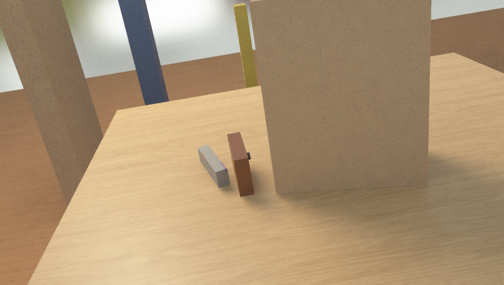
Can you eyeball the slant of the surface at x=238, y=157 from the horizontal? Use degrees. approx. 2 degrees
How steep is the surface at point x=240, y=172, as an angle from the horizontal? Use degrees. approx. 90 degrees
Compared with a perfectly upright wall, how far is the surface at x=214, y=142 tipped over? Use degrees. approx. 90 degrees
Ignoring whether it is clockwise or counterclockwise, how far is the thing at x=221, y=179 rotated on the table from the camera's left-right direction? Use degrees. approx. 69 degrees
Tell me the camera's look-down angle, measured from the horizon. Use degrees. approx. 24 degrees
